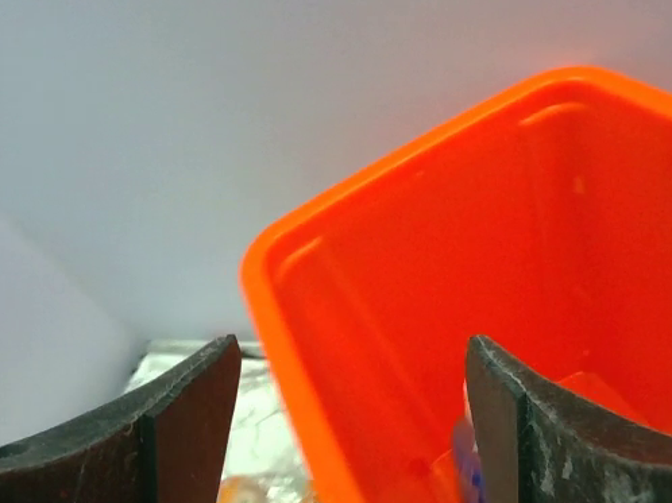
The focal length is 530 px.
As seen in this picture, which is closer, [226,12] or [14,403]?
[226,12]

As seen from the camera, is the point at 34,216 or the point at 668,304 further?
the point at 34,216

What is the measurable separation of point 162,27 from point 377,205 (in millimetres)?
256

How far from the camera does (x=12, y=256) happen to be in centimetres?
79.6

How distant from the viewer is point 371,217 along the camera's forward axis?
1.308ft

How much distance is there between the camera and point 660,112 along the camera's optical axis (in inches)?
12.67

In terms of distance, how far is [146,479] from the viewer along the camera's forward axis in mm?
89

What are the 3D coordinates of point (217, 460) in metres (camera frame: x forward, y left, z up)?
(0.129, 0.029, -0.051)

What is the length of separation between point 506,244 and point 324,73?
0.710ft

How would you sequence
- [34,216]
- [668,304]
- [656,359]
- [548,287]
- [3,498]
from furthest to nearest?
[34,216], [548,287], [656,359], [668,304], [3,498]

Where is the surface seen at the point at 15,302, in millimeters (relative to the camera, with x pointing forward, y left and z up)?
(795, 467, -76)

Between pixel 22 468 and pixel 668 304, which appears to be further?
pixel 668 304

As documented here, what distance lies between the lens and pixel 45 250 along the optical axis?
83.3cm

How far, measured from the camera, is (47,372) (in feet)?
2.72

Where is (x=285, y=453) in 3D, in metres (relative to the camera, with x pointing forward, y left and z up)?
(0.691, 0.067, -0.268)

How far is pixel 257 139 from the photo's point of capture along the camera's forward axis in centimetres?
54.4

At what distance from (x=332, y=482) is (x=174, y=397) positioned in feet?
0.51

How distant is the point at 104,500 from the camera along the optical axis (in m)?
0.08

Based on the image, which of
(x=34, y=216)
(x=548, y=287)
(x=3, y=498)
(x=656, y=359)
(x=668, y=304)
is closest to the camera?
(x=3, y=498)

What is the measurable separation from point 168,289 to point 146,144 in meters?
0.29

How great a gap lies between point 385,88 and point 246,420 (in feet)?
1.69

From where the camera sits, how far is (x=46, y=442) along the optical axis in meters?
0.08
